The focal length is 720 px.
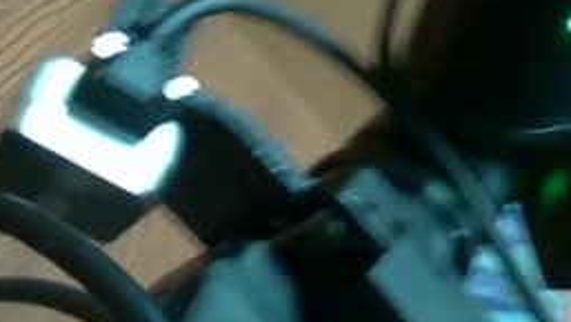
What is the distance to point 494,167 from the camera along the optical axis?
0.22 meters

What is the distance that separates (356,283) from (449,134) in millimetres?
68

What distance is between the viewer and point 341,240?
0.17 meters

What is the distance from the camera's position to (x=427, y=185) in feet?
0.68

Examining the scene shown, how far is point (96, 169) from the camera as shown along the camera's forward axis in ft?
0.56

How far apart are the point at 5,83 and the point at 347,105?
49.6 centimetres

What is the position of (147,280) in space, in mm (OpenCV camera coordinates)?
(-109, 95, 563)

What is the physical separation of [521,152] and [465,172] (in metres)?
0.02

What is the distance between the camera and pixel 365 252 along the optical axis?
0.16m

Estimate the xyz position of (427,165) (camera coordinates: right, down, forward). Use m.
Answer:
(0.041, 0.002, 0.213)

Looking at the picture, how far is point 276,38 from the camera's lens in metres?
0.93

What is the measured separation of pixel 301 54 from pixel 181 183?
0.75 m

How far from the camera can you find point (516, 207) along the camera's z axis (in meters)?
0.24

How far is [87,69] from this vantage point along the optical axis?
0.559 feet

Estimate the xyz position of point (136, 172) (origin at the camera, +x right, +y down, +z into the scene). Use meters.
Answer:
(-0.036, 0.003, 0.173)

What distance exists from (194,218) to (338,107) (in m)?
0.77

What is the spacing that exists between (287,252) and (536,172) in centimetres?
10.1

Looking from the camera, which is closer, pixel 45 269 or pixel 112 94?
pixel 112 94

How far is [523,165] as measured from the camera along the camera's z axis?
228 mm
